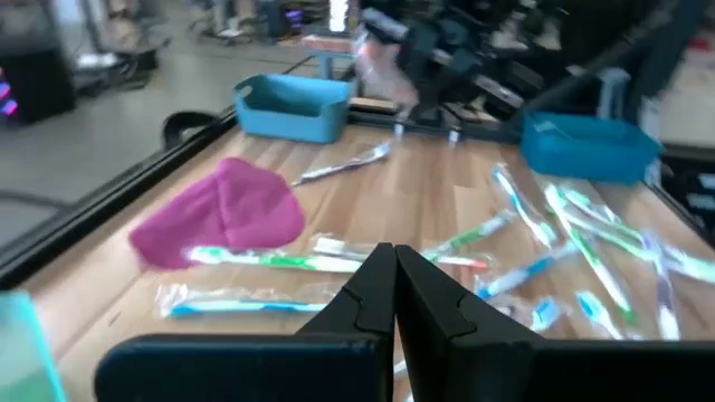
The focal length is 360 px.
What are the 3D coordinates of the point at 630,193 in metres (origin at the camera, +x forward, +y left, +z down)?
(0.557, -0.421, -0.016)

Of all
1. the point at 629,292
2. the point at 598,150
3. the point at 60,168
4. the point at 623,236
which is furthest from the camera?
the point at 60,168

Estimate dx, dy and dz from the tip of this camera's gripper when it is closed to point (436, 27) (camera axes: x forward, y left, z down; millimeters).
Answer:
(209, -58, -175)

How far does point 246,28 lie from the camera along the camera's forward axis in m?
5.593

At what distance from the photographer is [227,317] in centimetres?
31.5

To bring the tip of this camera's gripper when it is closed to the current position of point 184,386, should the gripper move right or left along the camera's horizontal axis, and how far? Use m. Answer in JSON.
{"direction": "left", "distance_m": 0.028}

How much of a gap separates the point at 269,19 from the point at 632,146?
19.353 ft

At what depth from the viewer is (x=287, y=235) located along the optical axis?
0.419 metres

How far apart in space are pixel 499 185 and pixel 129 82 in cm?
458.0

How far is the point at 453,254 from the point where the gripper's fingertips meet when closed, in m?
0.312

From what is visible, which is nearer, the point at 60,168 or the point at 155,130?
the point at 60,168

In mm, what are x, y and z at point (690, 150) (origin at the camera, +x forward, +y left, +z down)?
(674, -624, -101)

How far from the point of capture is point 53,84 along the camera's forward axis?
9.869 feet

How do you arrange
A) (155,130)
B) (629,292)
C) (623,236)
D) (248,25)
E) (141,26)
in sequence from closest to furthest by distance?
(629,292) → (623,236) → (155,130) → (141,26) → (248,25)

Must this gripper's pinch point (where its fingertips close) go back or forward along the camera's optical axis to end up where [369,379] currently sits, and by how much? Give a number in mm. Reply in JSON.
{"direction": "back", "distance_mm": 74}

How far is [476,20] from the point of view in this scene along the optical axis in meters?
0.321

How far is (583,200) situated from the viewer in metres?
0.502

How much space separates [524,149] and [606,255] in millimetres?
283

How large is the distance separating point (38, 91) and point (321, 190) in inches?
142.97

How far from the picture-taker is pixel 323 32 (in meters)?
1.844

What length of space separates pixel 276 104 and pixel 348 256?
0.476 m

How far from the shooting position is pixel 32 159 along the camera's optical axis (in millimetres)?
2428

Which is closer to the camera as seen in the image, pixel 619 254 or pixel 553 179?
pixel 619 254

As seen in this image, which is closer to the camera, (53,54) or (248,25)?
(53,54)

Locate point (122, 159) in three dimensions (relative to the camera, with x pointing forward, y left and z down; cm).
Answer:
(249.9, 165.6, -31.3)

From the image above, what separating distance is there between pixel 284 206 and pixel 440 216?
204mm

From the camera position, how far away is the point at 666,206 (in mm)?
532
